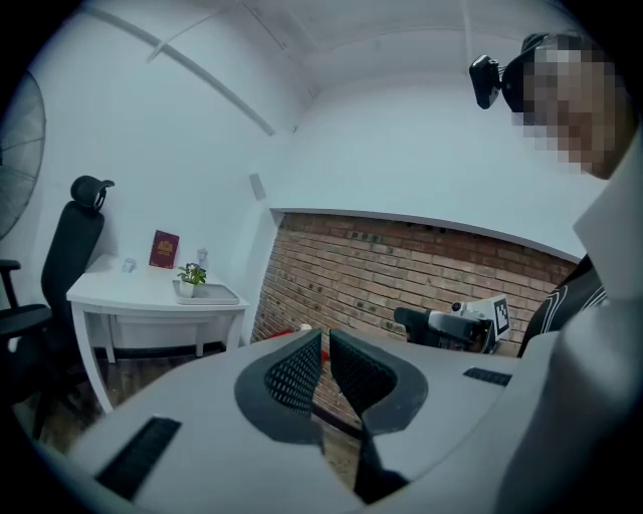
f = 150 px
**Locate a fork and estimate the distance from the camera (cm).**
Not in this picture.

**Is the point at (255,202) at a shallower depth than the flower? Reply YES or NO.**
NO.

